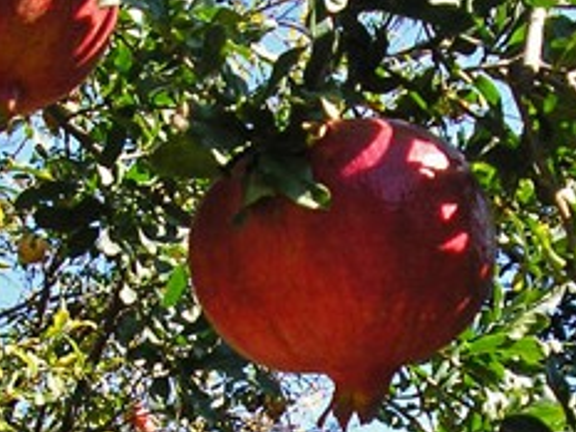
Input: width of the red pomegranate near (348, 261)? Give it in centimetres. Answer in JSON.
Output: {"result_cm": 8.7}
Input: How far back from the lens is the red pomegranate near (348, 261)? Give it in centimetres. Answer in JSON.
Output: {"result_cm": 65.3}
